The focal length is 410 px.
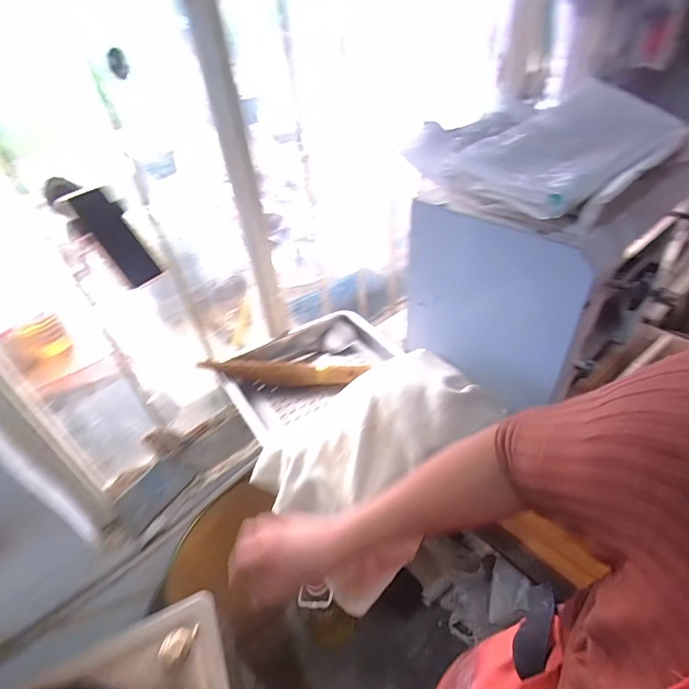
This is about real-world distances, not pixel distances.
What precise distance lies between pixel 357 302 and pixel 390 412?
29.78 inches

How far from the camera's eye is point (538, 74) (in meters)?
1.645

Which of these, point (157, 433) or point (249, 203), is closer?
point (249, 203)

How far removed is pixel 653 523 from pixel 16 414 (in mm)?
906

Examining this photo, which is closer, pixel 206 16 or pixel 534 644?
pixel 534 644

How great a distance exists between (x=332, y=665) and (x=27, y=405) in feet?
3.707

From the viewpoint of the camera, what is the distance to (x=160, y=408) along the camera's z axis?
3.843 feet

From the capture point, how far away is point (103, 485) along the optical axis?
973mm

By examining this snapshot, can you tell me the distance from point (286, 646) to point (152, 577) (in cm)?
48.3

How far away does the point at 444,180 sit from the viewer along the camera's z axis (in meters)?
0.699

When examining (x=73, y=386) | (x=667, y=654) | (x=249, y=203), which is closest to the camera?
(x=667, y=654)

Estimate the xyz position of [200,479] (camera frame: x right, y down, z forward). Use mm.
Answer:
(-370, 346, 1051)

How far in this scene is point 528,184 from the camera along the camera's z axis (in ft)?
2.030

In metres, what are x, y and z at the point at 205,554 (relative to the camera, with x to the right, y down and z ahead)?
(-0.357, 0.538, 1.052)

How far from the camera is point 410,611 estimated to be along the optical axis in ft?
4.481

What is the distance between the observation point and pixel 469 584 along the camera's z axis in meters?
1.166

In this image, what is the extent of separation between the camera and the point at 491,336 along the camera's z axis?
0.891 meters

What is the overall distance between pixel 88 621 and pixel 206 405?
0.553m

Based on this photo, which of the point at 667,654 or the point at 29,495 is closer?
the point at 667,654

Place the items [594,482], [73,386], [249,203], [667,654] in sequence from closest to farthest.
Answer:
[667,654]
[594,482]
[249,203]
[73,386]

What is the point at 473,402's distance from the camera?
703 millimetres

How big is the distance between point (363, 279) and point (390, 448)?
0.811 m

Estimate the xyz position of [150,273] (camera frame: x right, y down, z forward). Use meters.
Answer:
(-0.325, -0.119, 0.687)
